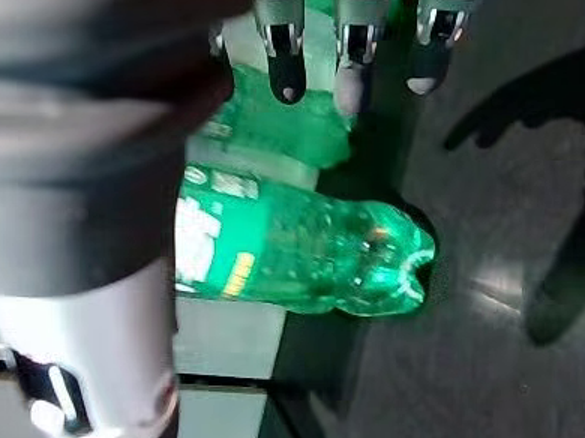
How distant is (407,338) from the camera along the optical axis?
0.964 ft

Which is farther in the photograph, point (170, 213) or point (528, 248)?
point (528, 248)

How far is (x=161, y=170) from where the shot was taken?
2.38 inches

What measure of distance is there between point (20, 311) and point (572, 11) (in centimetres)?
26.3

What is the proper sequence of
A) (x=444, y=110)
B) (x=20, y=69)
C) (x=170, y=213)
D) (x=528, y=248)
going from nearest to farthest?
(x=20, y=69) < (x=170, y=213) < (x=528, y=248) < (x=444, y=110)

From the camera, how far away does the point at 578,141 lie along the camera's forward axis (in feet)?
0.72

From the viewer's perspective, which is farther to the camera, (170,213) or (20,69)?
(170,213)

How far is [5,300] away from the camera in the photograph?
0.204ft

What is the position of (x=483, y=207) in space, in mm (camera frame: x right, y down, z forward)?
(103, -6, 258)

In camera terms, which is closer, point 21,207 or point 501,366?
point 21,207

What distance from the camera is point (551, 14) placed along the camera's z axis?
239 millimetres

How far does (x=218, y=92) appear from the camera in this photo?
6.2cm

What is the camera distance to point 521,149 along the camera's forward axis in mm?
243

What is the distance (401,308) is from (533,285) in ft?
0.26

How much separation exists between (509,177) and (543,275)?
53 millimetres

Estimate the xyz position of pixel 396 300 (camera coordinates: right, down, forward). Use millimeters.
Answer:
(61, 48, 280)

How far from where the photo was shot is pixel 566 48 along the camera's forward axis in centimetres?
22.9

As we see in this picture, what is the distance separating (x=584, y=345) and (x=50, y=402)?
208mm

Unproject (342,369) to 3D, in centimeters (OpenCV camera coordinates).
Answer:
(3.6, 10.9, 34.7)

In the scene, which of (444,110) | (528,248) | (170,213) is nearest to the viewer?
(170,213)

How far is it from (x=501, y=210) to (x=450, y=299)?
0.187 ft

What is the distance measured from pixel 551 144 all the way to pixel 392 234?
0.09 m

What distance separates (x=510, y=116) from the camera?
25.1 cm
